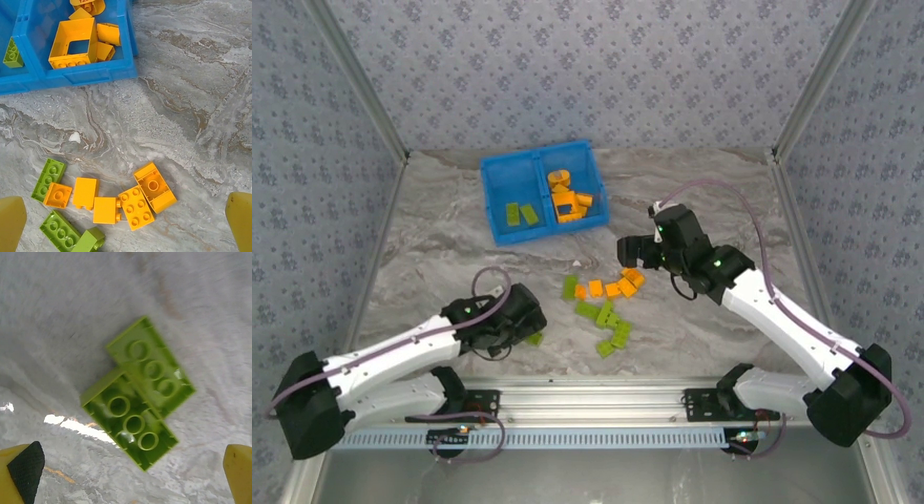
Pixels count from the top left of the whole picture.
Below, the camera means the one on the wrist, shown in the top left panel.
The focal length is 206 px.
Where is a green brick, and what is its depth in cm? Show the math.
Pixel: (48, 178)
Edge pixels: (39, 201), (57, 161)
Apparent span = √((57 - 39)² + (201 - 161)²) = 44 px
True span ≈ 6.4 cm
Distance = focal length · true span / apparent span = 206 · 6.4 / 44 = 30.0 cm
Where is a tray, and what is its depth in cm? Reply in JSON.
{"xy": [75, 76], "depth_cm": 32.0}
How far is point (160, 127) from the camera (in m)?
0.309
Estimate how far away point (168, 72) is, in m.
0.337
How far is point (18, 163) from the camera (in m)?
0.346
